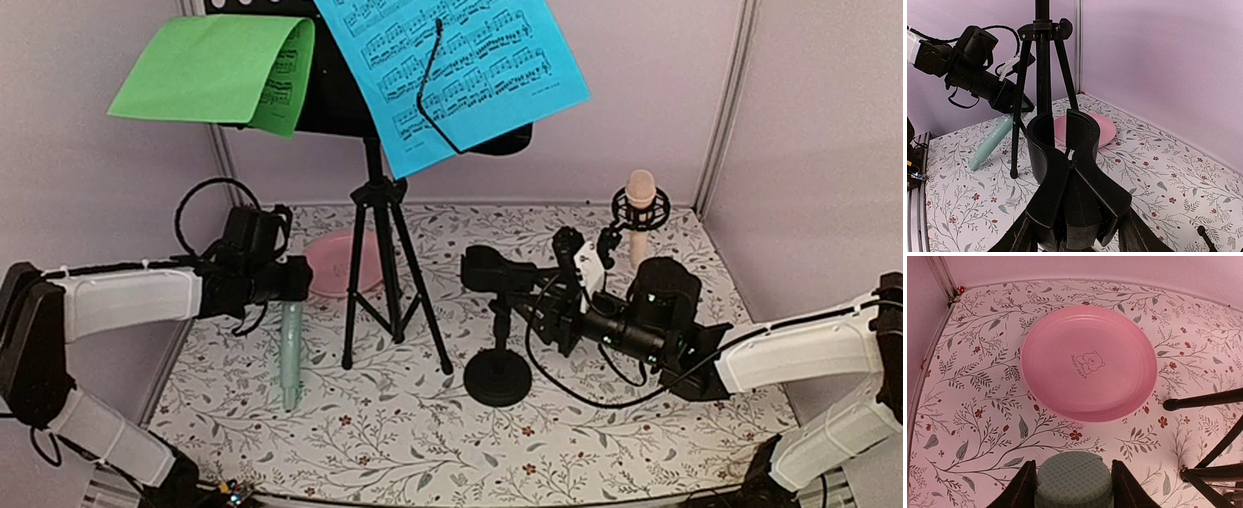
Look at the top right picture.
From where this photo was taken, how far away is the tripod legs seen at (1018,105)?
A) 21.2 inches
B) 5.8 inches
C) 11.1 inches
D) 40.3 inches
C) 11.1 inches
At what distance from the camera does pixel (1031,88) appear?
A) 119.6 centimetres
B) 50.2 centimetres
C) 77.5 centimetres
C) 77.5 centimetres
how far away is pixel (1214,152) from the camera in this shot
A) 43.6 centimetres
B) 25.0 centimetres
A) 43.6 centimetres
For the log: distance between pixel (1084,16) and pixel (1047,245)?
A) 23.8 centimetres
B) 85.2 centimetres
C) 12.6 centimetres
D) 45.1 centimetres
B) 85.2 centimetres
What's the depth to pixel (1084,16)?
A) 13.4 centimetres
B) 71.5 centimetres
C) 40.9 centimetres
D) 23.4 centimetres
B) 71.5 centimetres
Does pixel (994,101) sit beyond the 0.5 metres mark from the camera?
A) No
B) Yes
A) No
